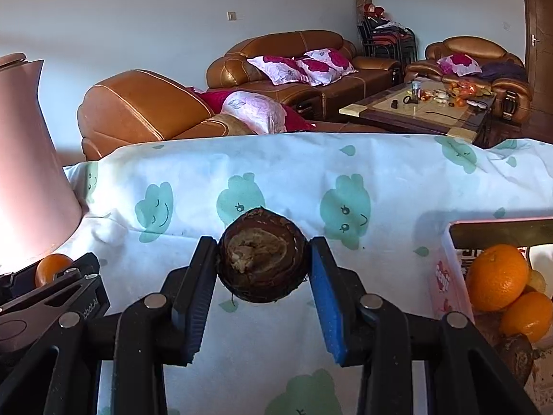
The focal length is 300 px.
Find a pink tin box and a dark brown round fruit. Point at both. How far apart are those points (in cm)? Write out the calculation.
Pink tin box: at (444, 270), depth ≈ 15.3 cm
Dark brown round fruit: at (262, 261), depth ≈ 10.4 cm
Gap across the image ≈ 12.1 cm
Depth gap = 15.3 − 10.4 = 4.9 cm
Total distance = √(gap across the image² + depth gap²) = √(12.1² + 4.9²) = 13.1 cm
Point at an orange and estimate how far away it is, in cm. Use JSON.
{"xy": [51, 267], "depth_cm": 16.0}
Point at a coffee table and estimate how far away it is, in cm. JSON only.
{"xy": [415, 112], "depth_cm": 145.0}
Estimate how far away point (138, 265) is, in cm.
23.6
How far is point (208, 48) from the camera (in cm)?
249.9
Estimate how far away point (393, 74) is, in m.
3.071
